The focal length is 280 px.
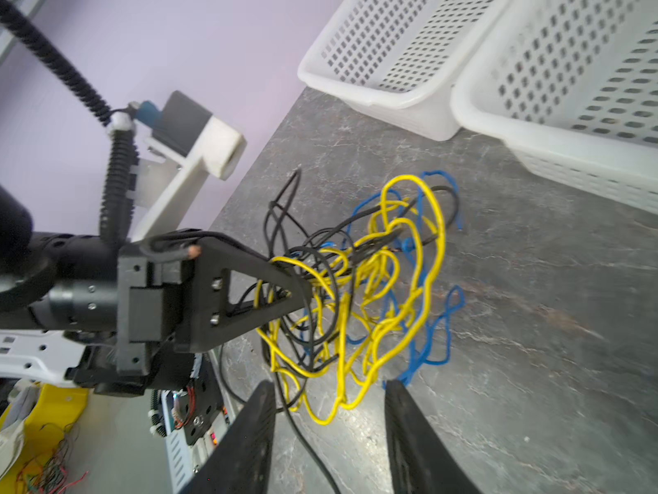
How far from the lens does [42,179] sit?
482 millimetres

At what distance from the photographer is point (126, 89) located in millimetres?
488

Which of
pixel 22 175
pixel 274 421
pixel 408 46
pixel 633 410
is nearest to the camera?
pixel 274 421

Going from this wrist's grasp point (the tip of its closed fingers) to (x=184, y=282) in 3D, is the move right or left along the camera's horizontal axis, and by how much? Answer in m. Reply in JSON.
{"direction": "left", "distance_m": 0.086}

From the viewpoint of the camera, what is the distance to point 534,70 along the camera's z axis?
0.722ft

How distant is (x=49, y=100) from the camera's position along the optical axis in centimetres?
44.5

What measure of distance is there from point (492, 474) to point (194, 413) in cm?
36.5

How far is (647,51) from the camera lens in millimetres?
227

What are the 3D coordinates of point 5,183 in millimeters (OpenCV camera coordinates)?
(-542, -100, 461)

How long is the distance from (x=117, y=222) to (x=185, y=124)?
0.212 ft

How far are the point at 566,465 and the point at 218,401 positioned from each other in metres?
0.368

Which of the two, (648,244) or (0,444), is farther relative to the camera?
(0,444)

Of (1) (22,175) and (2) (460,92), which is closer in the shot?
(2) (460,92)

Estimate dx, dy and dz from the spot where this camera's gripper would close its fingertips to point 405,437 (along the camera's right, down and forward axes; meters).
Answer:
(0.022, 0.001, -0.019)

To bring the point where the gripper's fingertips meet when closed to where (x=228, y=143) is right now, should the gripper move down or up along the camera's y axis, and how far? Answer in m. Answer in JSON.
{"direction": "up", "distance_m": 0.107}

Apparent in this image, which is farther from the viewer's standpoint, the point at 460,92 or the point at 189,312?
the point at 460,92

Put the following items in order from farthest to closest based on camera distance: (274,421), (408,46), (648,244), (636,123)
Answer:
1. (408,46)
2. (636,123)
3. (648,244)
4. (274,421)

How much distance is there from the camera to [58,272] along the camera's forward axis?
0.156 metres

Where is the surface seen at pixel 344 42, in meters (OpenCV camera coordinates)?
(0.024, -0.287, 0.405)

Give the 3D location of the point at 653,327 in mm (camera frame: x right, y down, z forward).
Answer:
(206, 47, 176)

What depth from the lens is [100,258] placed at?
161 millimetres

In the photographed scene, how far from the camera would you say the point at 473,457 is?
206mm

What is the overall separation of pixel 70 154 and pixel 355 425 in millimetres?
616

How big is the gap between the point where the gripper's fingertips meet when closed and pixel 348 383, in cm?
20.7

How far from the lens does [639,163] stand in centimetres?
12.5

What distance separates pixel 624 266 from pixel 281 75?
653 millimetres

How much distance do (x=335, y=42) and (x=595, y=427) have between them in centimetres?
47.6
